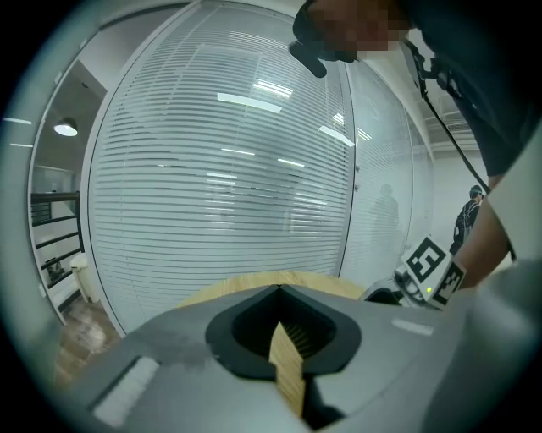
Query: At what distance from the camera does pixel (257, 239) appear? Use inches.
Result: 17.7 inches.
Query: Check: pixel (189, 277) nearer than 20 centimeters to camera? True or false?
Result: False.
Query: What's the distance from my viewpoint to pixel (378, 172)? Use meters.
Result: 0.617 meters.
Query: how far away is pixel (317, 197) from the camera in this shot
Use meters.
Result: 0.501 meters.
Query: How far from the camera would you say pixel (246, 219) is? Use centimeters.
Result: 42.7 centimeters.
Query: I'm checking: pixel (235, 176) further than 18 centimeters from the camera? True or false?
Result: True.
